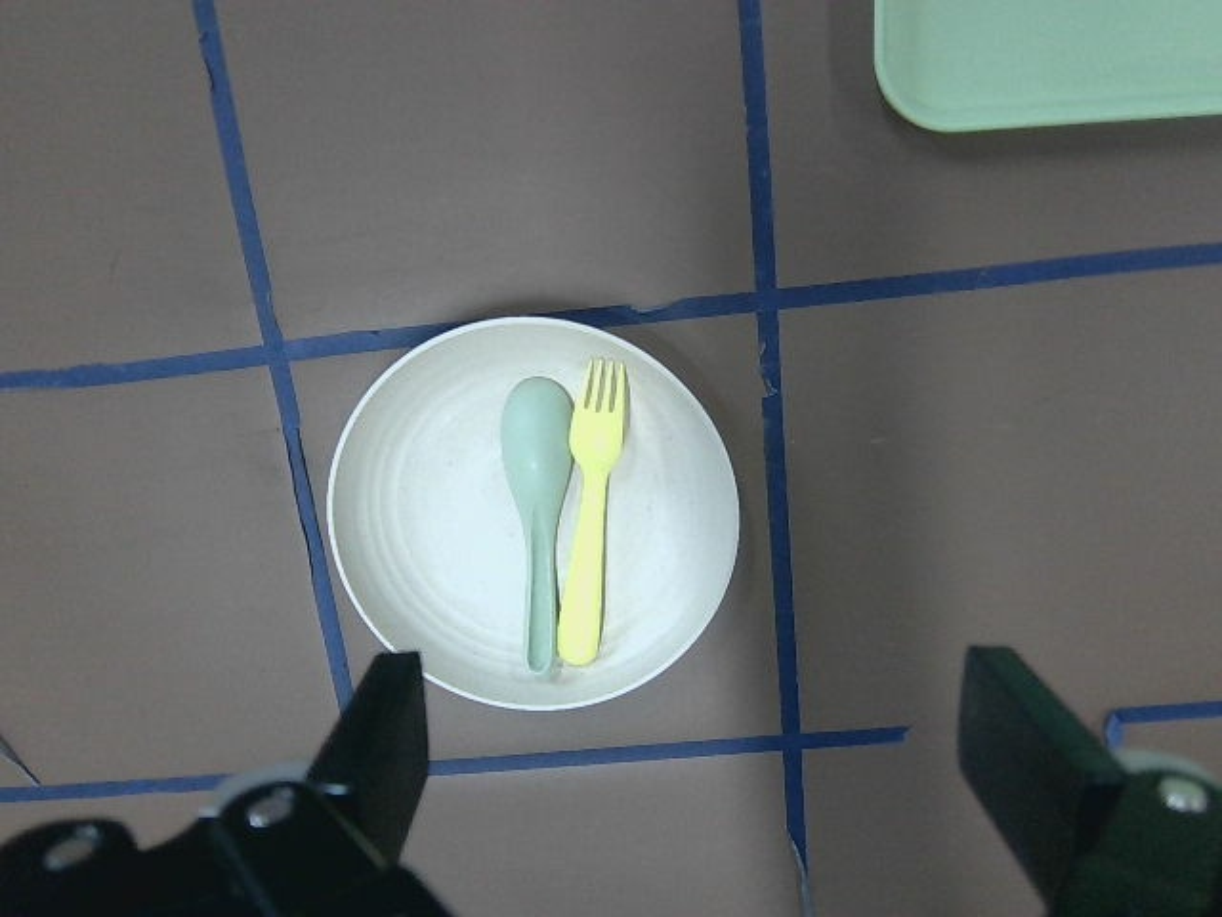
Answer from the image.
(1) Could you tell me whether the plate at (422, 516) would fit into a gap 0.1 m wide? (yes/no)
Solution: no
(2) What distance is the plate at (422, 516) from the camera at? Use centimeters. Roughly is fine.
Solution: 46
